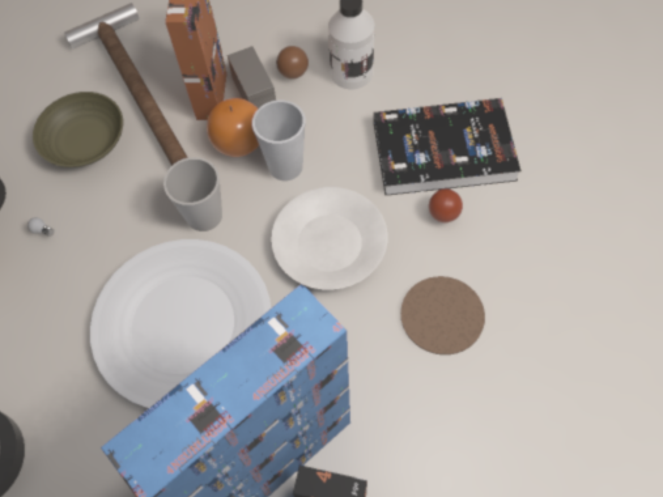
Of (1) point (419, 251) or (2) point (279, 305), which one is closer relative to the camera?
(2) point (279, 305)

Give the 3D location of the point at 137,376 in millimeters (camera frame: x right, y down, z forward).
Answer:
(-226, 149, 861)

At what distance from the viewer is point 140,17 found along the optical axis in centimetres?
113.2

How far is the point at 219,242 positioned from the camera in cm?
95.0

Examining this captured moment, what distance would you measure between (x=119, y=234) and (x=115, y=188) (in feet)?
0.235

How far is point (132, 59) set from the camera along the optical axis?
1095 millimetres

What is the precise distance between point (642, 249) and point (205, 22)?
1.998 feet

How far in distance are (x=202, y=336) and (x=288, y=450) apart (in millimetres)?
222

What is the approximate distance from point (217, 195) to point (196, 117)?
0.600 ft

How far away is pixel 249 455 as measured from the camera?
632mm

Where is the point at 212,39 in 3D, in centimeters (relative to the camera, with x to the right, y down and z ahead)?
(-15.6, -27.3, 97.0)

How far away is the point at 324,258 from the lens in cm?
93.0

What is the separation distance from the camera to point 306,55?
3.425ft

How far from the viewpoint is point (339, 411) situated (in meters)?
0.757

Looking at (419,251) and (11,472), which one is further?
(419,251)

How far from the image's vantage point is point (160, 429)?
54.7cm
